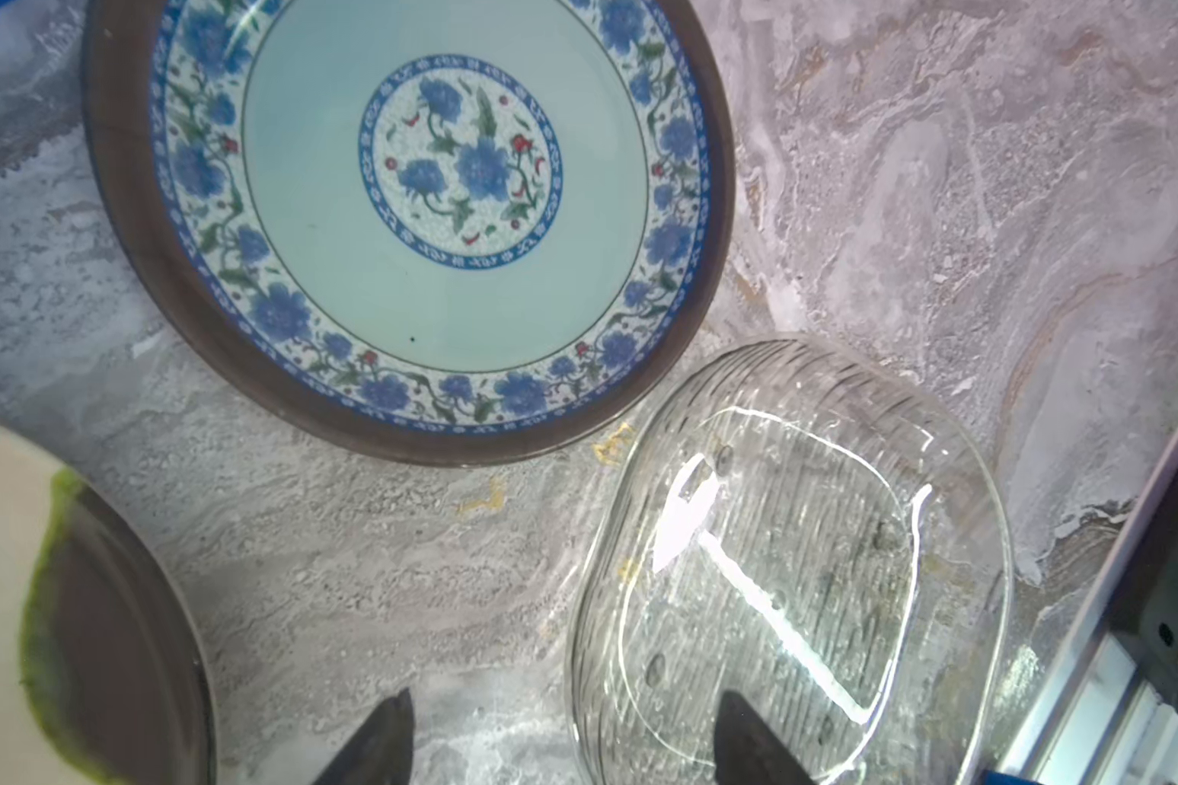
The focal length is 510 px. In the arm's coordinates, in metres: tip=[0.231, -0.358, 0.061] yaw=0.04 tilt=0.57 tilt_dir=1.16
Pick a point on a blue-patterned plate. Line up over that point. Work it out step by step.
Blue-patterned plate: pixel (414, 177)
Going straight down, the gripper lands at: (509, 632)
Offset right in the picture ~ -0.027 m
Offset up in the picture ~ 0.115 m
Picture right, in the arm's axes = (cos(yaw), sin(yaw)) = (cos(0.04), sin(0.04)) = (0.999, 0.040)
Picture up, in the arm's axes = (-sin(yaw), cos(yaw)) = (-0.040, 0.999)
Move = offset right * picture right + offset up * picture up = -0.027 * (0.999, 0.040) + 0.115 * (-0.040, 0.999) = (-0.032, 0.114) m
Target = tip + move = (0.231, -0.358) + (-0.032, 0.114) = (0.199, -0.244) m
Length of the move = sqrt((-0.032)**2 + 0.114**2) = 0.118 m
Lined up before moving (within 0.02 m)? 0.118 >= 0.02, so no
